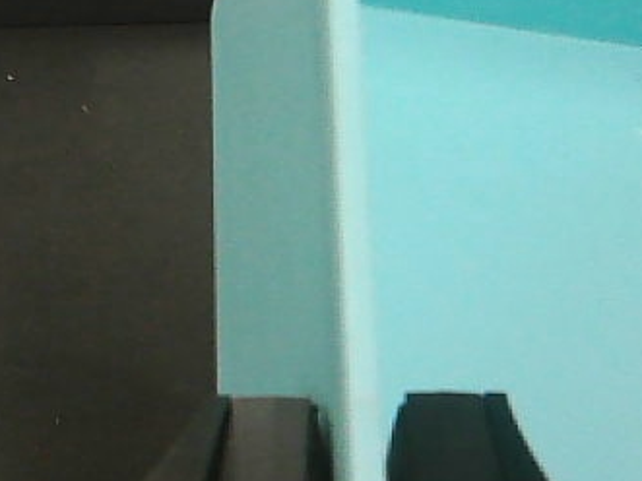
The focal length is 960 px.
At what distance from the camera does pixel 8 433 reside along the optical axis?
0.555 meters

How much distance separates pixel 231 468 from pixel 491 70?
0.533ft

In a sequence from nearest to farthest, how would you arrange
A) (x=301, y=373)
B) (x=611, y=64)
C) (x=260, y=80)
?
(x=301, y=373) → (x=260, y=80) → (x=611, y=64)

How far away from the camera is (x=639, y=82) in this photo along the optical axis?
249 mm

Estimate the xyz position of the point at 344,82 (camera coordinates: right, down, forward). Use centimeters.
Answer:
(0.3, -1.9, 11.6)

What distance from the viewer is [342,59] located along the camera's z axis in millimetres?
116

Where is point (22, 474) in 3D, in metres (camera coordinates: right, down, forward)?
(-0.162, 0.127, 0.540)

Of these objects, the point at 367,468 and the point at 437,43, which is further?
the point at 437,43

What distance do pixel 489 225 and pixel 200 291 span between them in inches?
17.61

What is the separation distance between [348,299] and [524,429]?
122 millimetres

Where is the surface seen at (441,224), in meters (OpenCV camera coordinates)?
(0.028, -0.004, 0.223)

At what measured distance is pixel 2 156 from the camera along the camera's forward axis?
2.349 feet

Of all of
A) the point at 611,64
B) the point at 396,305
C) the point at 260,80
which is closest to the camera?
the point at 260,80

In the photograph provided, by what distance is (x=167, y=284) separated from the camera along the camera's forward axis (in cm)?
65.3

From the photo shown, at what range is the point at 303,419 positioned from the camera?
0.105m

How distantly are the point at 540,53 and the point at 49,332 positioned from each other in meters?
0.441

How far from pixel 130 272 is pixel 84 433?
5.02 inches

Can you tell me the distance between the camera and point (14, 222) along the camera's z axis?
67.0 cm

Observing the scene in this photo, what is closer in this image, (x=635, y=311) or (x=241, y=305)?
(x=241, y=305)

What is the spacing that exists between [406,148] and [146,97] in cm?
59.6

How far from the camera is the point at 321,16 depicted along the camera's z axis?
4.66 inches

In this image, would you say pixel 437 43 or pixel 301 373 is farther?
pixel 437 43

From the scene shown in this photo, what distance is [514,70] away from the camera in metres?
0.239
